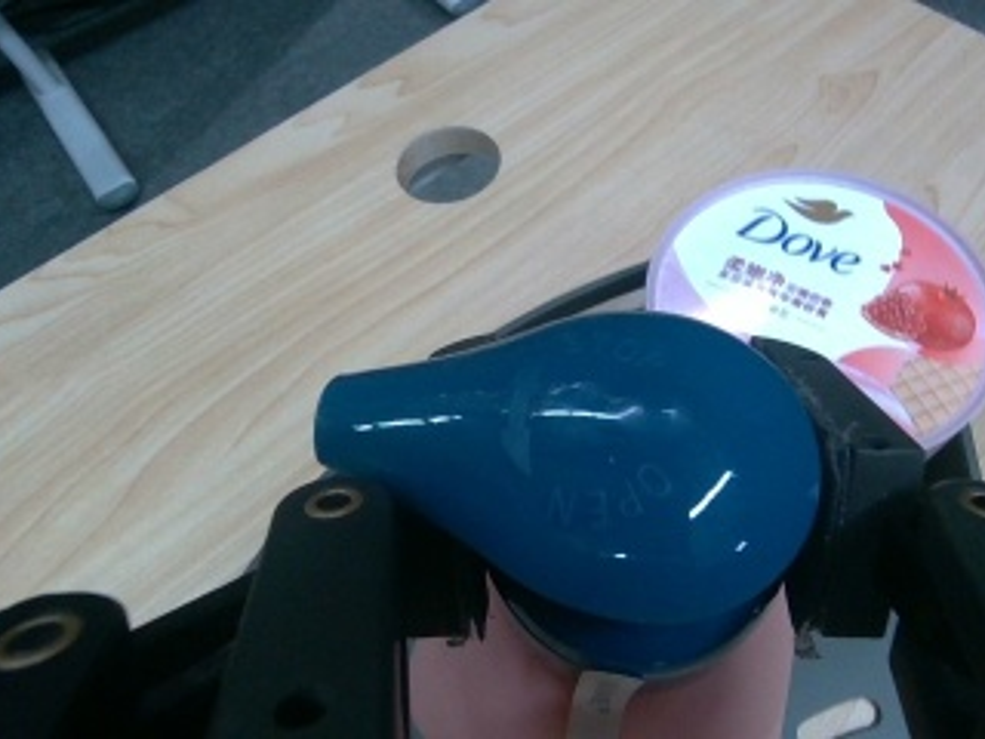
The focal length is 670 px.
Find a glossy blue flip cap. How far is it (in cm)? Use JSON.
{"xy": [598, 441], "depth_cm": 7.4}
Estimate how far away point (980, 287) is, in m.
0.182
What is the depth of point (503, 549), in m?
0.077
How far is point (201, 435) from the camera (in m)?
0.257
